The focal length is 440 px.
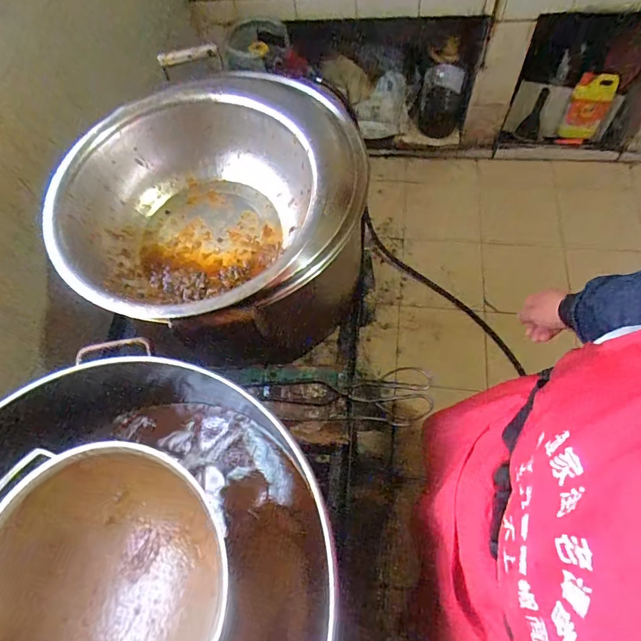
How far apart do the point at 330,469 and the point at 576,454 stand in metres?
0.500

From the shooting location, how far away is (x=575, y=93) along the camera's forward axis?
1.828 metres

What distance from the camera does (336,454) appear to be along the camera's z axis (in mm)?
737

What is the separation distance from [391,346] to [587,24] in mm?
1252

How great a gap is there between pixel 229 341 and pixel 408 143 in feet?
4.461

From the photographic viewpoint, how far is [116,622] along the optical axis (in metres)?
0.488

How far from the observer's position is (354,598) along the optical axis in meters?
0.696

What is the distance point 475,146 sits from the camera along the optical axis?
184.7 centimetres

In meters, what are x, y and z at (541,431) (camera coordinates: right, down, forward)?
(0.173, 0.087, 0.343)

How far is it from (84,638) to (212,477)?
0.221 metres

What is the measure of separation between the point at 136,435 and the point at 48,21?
88.6cm

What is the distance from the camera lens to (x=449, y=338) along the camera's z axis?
155.1 cm

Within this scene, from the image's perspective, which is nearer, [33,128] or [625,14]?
[33,128]

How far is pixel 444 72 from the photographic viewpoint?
62.80 inches

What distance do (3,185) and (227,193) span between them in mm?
442

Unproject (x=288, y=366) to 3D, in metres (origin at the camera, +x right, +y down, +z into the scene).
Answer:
(-0.057, 0.083, 0.794)

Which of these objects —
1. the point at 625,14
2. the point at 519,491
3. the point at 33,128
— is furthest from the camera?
the point at 625,14

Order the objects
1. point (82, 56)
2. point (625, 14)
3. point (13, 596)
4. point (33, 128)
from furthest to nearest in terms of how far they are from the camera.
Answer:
point (625, 14)
point (82, 56)
point (33, 128)
point (13, 596)

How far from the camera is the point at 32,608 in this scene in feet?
1.533

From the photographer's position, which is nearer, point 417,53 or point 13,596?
point 13,596

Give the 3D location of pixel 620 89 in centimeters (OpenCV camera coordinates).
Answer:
(120.7, -92.7, 177.5)

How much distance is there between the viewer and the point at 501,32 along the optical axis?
1.403 metres

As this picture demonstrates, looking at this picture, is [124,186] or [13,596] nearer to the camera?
[13,596]
